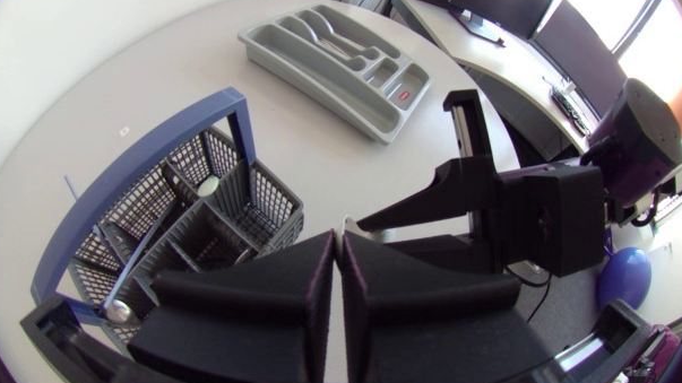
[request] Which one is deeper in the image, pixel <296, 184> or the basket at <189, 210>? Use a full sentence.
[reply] Between pixel <296, 184> and the basket at <189, 210>, the one that lies farther from the camera is pixel <296, 184>.
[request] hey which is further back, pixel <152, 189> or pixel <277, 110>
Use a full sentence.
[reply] In this photo, of pixel <152, 189> and pixel <277, 110>, the more distant one is pixel <277, 110>.
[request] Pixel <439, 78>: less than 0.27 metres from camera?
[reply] no
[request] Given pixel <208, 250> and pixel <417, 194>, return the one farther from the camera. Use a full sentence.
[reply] Ranking pixel <208, 250> and pixel <417, 194> by depth, the farther comes out as pixel <208, 250>.
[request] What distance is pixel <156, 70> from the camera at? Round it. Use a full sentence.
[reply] The camera depth at pixel <156, 70> is 0.38 metres.
